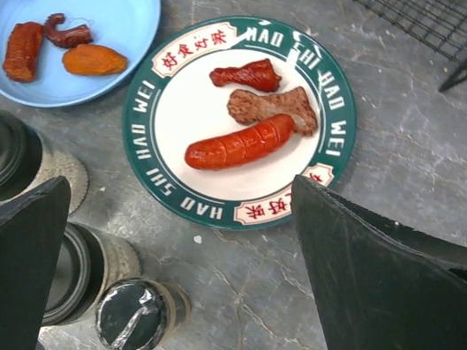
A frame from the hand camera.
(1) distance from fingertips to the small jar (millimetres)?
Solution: 100
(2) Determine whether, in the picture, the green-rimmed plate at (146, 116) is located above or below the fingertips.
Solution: above
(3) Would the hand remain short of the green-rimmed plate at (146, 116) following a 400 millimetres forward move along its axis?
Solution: no
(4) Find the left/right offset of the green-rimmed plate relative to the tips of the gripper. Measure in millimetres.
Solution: left: 33
